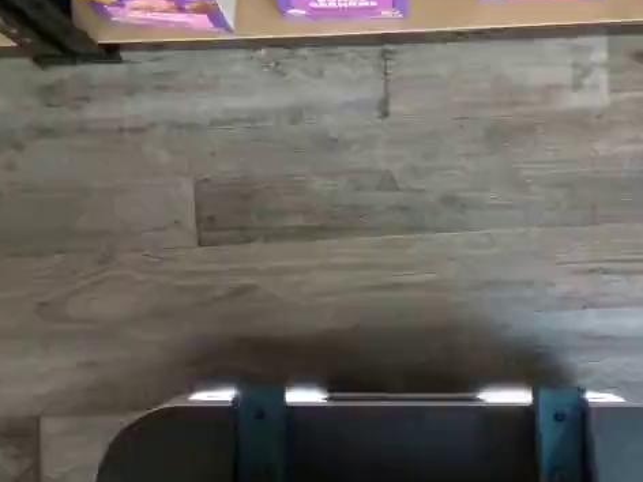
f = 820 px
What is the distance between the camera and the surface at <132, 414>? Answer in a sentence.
The surface at <132, 414> is at a depth of 0.993 metres.
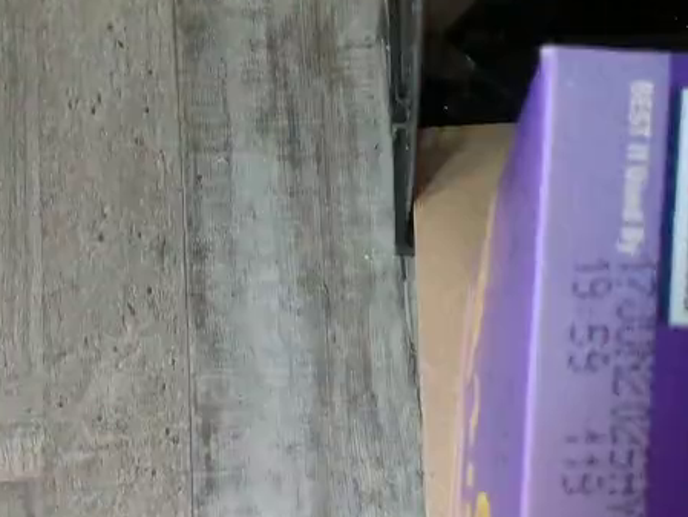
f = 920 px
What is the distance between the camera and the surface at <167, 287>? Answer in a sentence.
The surface at <167, 287> is at a depth of 0.373 metres.
